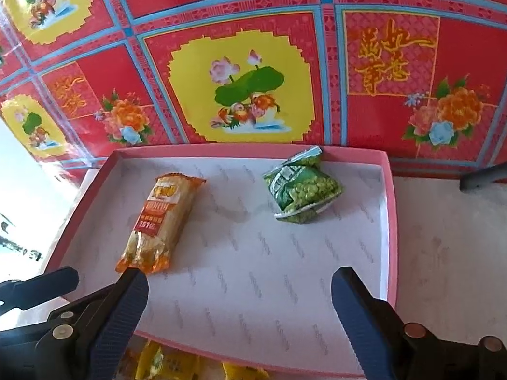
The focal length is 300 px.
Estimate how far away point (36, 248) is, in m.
0.946
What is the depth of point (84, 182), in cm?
34.6
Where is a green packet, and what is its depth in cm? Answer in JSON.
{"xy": [301, 189], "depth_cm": 21.8}
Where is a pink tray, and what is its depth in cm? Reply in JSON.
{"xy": [244, 289], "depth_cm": 20.9}
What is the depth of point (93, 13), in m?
0.182
